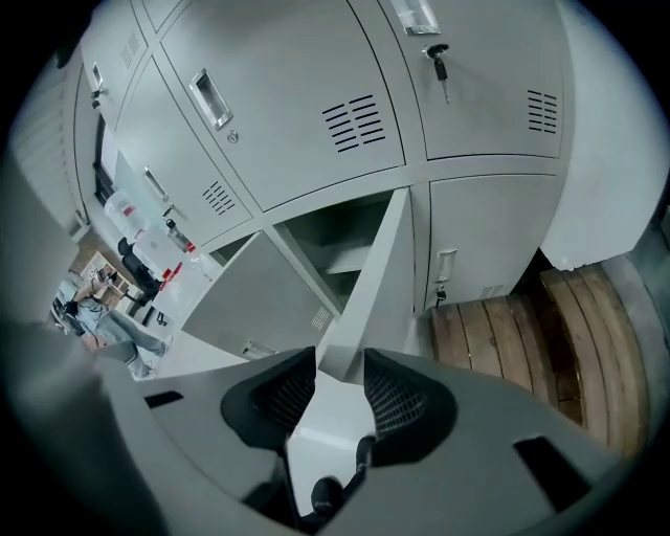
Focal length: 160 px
Say the depth of pixel (316, 315). [inches] A rough figure will do.
Answer:
About 21 inches.
Work out how far pixel (432, 313) is from the camera's viewpoint. [inches] A rough figure will do.
Answer:
About 16 inches.
From this vantage point, how far off is pixel (318, 136) (inches)? A rough figure will do.
Answer:
About 7 inches.
